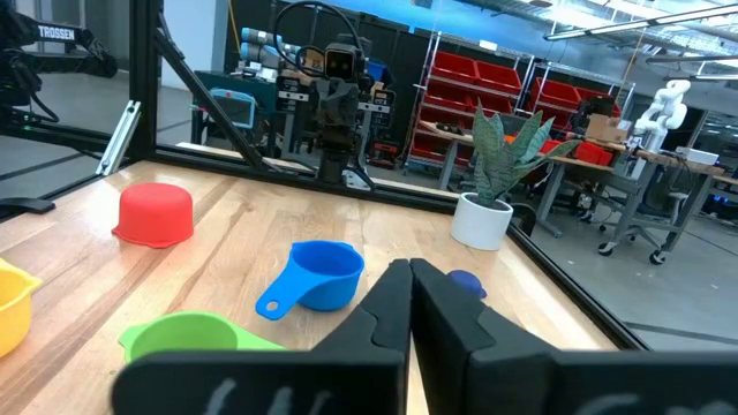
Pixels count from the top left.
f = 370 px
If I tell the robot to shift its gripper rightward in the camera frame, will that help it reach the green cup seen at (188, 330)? no
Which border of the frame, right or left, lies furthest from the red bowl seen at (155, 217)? right
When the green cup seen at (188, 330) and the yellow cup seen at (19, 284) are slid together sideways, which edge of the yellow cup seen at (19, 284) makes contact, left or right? right
